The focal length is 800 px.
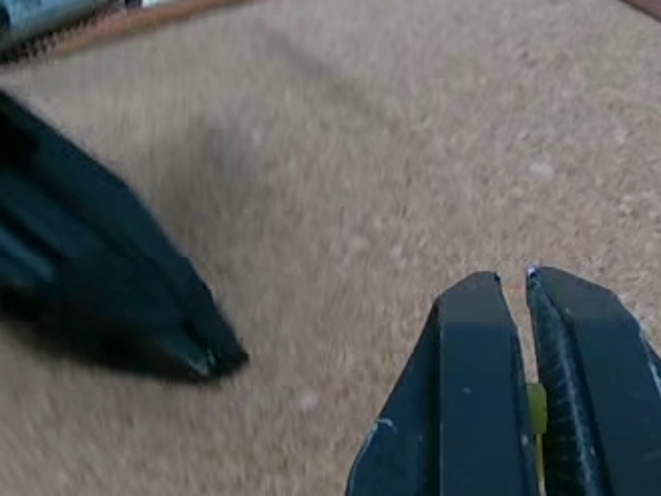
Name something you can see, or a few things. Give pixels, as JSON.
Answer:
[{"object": "yellowish pushpin", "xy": [537, 416]}]

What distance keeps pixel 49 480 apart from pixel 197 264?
5.7 centimetres

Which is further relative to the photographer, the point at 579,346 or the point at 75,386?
the point at 75,386

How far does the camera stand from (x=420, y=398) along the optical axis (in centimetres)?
7.3

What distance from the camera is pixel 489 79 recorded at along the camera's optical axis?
231mm

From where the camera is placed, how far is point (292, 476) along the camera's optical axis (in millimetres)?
141

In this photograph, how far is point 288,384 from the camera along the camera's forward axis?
15.6cm

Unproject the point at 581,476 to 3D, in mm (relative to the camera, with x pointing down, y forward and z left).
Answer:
(19, 64, -21)

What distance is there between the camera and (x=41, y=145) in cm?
16.7

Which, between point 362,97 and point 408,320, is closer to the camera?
point 408,320

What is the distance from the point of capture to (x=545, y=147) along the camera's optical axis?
7.97 inches

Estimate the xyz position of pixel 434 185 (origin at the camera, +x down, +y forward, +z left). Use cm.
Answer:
(-1.6, 19.6, -2.6)

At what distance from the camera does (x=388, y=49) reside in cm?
25.2

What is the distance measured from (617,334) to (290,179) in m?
0.138

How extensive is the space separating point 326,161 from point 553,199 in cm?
6.0

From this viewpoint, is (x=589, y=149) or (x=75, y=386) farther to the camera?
(x=589, y=149)

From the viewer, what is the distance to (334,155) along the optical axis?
8.34 inches

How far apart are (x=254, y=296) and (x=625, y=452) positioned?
120 millimetres
